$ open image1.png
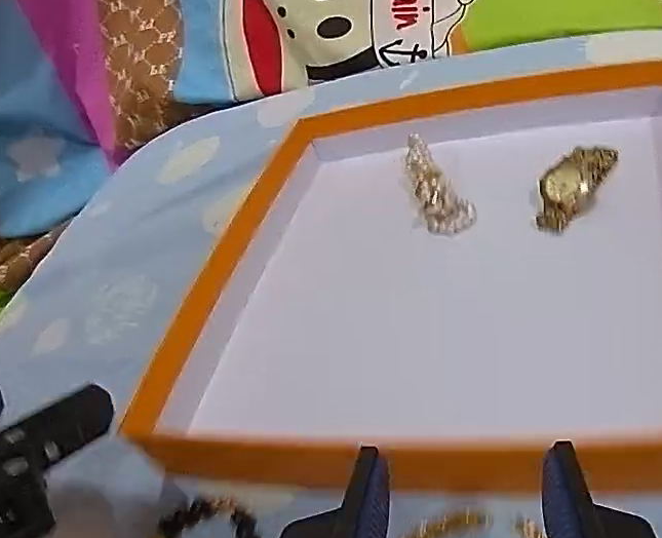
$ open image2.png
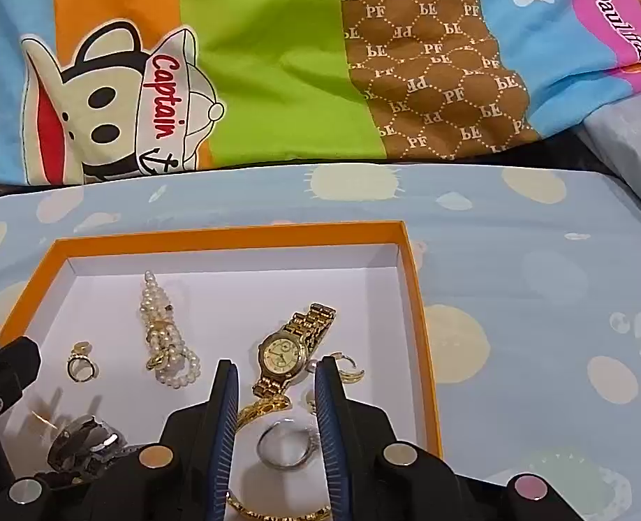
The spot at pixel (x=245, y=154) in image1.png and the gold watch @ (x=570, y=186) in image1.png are 23.8cm apart.
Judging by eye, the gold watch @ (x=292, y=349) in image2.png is 18.8cm from the camera.
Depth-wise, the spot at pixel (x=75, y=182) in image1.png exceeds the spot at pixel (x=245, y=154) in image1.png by 22.9cm.
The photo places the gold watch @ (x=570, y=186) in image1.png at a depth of 24.6cm.
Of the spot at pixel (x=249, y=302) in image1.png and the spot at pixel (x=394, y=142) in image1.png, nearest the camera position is the spot at pixel (x=249, y=302) in image1.png.
